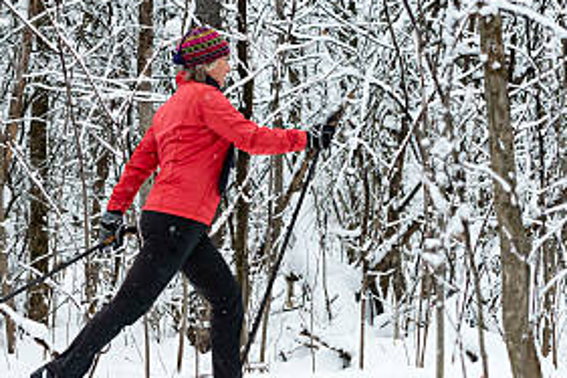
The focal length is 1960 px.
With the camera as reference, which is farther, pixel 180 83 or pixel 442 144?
pixel 180 83

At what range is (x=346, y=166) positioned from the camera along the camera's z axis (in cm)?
1693

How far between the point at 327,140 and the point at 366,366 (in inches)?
242

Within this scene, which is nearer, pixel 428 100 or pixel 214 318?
pixel 428 100

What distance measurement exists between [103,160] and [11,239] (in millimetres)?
1577

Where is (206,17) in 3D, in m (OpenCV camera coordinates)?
(-0.52, -1.15, 13.18)

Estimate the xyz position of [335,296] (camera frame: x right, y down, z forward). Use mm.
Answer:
(473, 966, 17727)

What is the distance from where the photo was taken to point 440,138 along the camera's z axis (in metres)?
6.07

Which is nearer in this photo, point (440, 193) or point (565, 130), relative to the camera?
point (440, 193)

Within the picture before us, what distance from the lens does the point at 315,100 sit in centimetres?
1729

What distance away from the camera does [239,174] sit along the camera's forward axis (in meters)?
14.0

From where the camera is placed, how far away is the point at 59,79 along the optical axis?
1727 cm

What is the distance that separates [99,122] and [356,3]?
108 inches

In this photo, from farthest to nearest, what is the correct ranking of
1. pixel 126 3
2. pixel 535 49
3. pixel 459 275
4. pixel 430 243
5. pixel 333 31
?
pixel 126 3 > pixel 333 31 > pixel 535 49 > pixel 459 275 > pixel 430 243

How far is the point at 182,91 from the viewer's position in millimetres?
9021

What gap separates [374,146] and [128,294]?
911 cm

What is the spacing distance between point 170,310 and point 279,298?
197 centimetres

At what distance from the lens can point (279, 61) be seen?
13062 millimetres

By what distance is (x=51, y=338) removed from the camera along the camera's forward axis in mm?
13935

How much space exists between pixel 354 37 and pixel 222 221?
3968 millimetres

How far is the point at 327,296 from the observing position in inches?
706

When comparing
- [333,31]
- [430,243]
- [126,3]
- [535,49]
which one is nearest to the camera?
[430,243]

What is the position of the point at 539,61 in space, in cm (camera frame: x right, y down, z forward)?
(172, -85, 1323)
